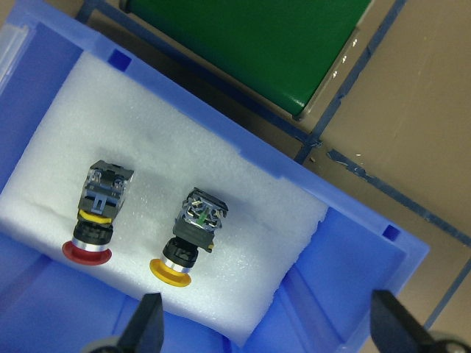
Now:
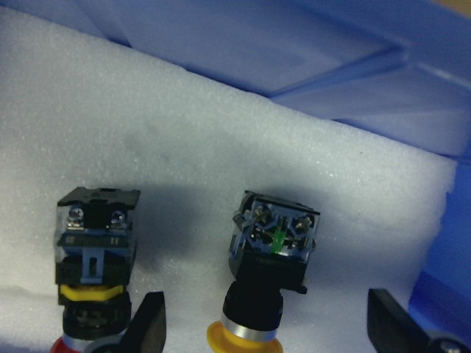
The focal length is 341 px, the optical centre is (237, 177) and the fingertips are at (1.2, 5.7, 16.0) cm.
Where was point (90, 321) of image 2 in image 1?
[89, 233]
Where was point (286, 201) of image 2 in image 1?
[215, 198]
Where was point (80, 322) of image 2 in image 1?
[84, 232]
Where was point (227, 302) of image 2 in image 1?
[166, 247]
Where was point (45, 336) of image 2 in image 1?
[57, 240]
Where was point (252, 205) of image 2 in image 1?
[192, 195]
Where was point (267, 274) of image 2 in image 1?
[191, 236]
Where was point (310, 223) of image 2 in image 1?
[222, 214]
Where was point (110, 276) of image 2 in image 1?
[106, 212]
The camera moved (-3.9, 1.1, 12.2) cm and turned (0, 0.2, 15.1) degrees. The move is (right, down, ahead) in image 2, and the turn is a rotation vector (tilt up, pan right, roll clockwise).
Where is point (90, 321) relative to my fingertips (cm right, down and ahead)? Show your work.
Same point in image 1: (89, 233)
Lens distortion: small
Without the rotation = (89, 233) rotated by (0, -0.2, -15.1) degrees = (107, 270)
Disparity in y = 270 - 321 = -51 px
Pixels from centre = 270 - 177 = 93 px
Depth = (focal length · move down - pixels from centre · move ahead) / disparity = (341 · 1.1 - 93 · 12.2) / (-51) = (375.1 - 1134.6) / (-51) = -759.5 / (-51) = 14.9 cm
Right of the camera = (x - centre x) · depth / focal length = (90 - 237) · 14.9 / 341 = -6.4 cm
Down from the camera = (y - centre y) · depth / focal length = (321 - 177) · 14.9 / 341 = 6.3 cm
From the fingertips = (right, down, depth) - fingertips = (-6.4, 6.3, 14.9) - (1.2, 5.7, 16.0) = (-7.6, 0.6, -1.1) cm
If I closed now, would that point be between the fingertips? no
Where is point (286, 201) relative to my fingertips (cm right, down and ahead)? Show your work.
Same point in image 1: (215, 198)
Lens distortion: small
Without the rotation = (215, 198) rotated by (0, -0.2, -15.1) degrees = (220, 203)
Disparity in x = 220 - 286 = -66 px
Pixels from centre = 220 - 237 = -17 px
Depth = (focal length · move right - pixels from centre · move ahead) / disparity = (341 · (-3.9) - (-17) · 12.2) / (-66) = (-1329.9 - (-207.4)) / (-66) = -1122.5 / (-66) = 17.0 cm
Right of the camera = (x - centre x) · depth / focal length = (286 - 237) · 17.0 / 341 = 2.4 cm
Down from the camera = (y - centre y) · depth / focal length = (201 - 177) · 17.0 / 341 = 1.2 cm
From the fingertips = (right, down, depth) - fingertips = (2.4, 1.2, 17.0) - (1.2, 5.7, 16.0) = (1.2, -4.5, 1.0) cm
If I closed now, would that point be between the fingertips? no
